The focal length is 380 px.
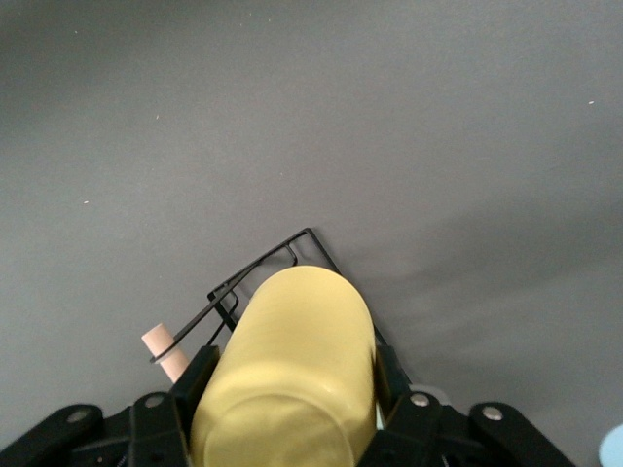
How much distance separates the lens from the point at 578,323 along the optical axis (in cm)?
34.7

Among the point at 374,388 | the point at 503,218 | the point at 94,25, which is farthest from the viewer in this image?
the point at 94,25

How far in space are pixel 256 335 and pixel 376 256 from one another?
0.826 ft

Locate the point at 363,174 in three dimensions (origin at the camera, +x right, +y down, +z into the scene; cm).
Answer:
(4.6, -5.6, 35.0)

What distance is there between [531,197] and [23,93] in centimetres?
51.2

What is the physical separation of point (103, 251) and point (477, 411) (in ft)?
1.377

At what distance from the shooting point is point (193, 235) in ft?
1.291

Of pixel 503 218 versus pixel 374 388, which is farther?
pixel 503 218

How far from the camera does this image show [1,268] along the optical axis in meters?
0.446

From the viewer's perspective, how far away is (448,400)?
1.209ft

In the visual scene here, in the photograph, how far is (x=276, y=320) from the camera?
0.439 ft

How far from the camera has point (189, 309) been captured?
41.4 cm

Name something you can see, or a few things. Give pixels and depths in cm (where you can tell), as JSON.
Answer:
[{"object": "rack", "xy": [259, 282]}, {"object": "yellow cup", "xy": [286, 375], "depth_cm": 10.8}]

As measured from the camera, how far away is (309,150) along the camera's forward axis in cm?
35.4

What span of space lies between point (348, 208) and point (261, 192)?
86 millimetres

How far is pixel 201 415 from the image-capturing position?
111mm

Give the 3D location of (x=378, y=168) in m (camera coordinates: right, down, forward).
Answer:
(0.059, -0.061, 0.347)
